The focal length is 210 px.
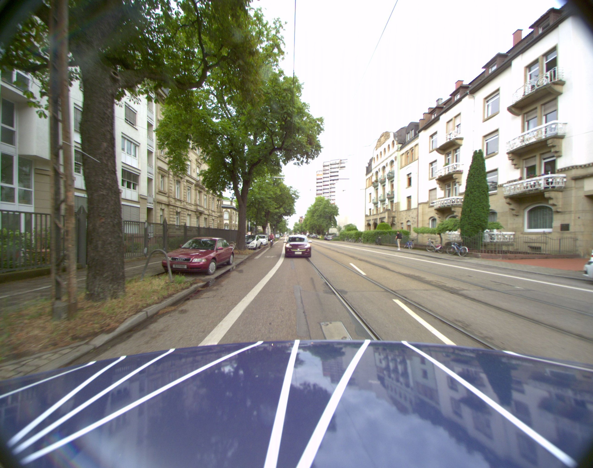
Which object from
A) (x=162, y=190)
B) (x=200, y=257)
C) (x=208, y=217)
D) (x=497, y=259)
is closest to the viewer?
(x=200, y=257)

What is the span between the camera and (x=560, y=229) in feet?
45.0

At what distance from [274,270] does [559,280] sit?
11.2m

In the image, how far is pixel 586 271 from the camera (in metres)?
6.87

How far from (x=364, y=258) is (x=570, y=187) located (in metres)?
13.8

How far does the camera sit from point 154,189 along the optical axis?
21371 millimetres

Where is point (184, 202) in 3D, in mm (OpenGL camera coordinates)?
(-14809, 4449, -27377)

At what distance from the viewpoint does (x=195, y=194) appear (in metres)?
30.7

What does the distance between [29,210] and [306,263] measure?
15515 millimetres

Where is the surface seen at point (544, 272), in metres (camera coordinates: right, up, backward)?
(11.12, -1.62, -9.38)

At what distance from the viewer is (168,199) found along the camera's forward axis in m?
23.8

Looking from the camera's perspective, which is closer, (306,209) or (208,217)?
(208,217)

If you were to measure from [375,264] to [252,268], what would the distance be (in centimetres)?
635

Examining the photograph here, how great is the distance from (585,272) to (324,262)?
9346 mm

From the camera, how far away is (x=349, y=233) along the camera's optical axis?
1629 inches

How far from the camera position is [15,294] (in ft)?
16.8

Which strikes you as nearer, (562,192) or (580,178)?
(580,178)

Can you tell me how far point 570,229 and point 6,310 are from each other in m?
25.0

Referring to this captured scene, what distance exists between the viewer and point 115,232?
13.9 feet

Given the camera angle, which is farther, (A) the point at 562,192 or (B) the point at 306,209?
(B) the point at 306,209

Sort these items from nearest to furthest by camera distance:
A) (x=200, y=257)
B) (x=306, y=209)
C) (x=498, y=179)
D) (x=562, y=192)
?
(x=200, y=257)
(x=562, y=192)
(x=498, y=179)
(x=306, y=209)

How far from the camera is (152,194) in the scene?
69.2 feet

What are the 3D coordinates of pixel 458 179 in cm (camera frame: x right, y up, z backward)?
(1659, 582, -2144)
